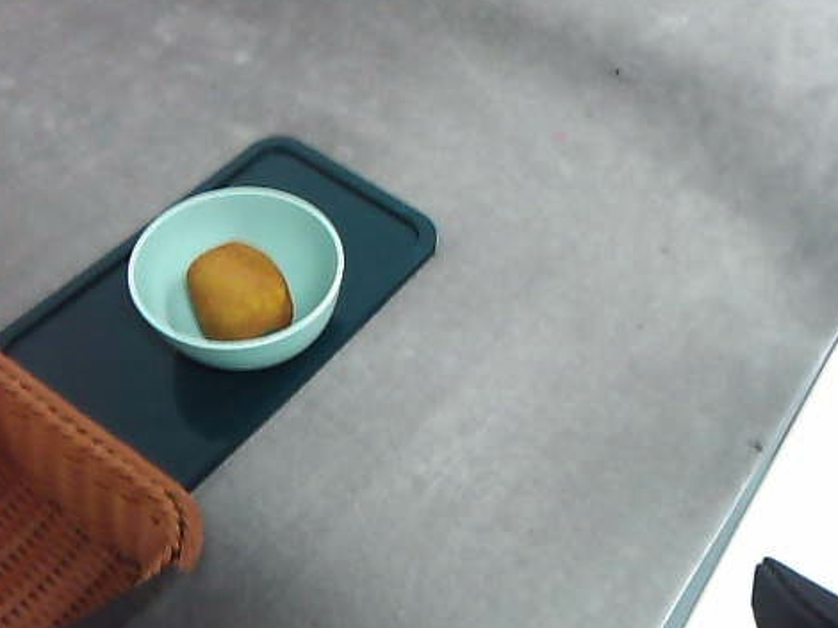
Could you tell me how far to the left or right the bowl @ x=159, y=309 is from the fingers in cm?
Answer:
left by 18.9
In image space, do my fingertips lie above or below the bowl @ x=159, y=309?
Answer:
below
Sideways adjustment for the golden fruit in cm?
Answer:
left by 13.8
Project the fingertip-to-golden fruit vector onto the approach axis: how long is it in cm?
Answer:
35.7
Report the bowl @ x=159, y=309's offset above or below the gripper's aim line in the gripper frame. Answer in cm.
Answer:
down by 5.3
